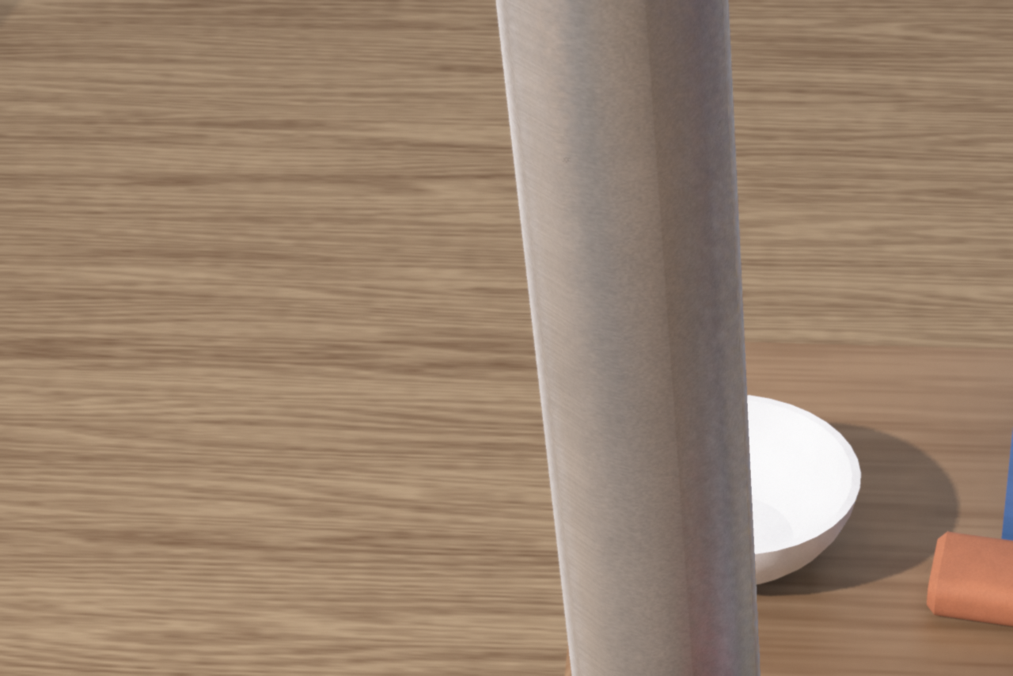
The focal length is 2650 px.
Along the camera's viewing axis, the surface at 502,76 is 263.1 cm out.
The Euclidean distance from the surface at 502,76 to the surface at 53,674 measures 93.2 cm.
The depth at the surface at 53,674 is 191.6 cm.
The picture puts the surface at 992,558 at a depth of 90.0 cm.
Of the surface at 157,219 and the surface at 951,579, the one in front from the camera's view is the surface at 951,579.
Of the surface at 572,405 and the surface at 953,601, nearest the camera position is the surface at 572,405.
